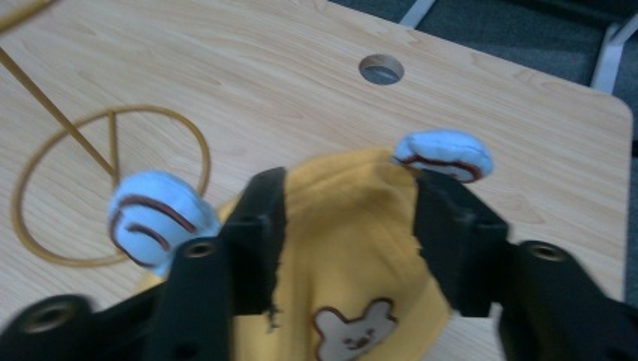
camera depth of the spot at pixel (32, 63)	35.5 cm
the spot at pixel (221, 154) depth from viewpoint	29.9 cm
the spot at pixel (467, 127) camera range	32.1 cm
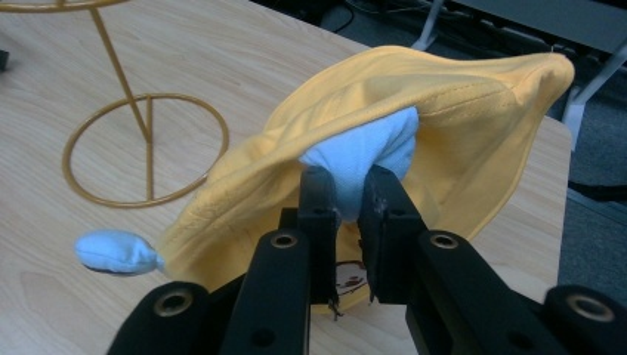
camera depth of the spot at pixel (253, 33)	49.0 cm
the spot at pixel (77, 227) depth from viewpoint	27.5 cm
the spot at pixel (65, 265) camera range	25.5 cm
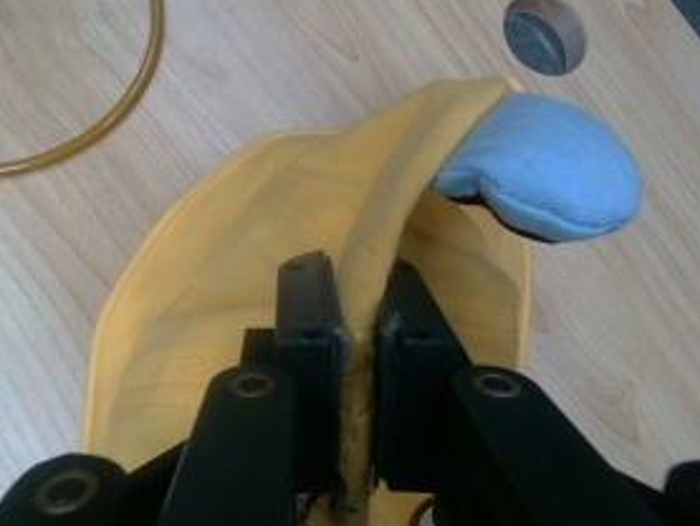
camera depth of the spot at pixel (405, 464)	8.1 cm
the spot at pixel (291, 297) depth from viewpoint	9.0 cm
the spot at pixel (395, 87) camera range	28.2 cm
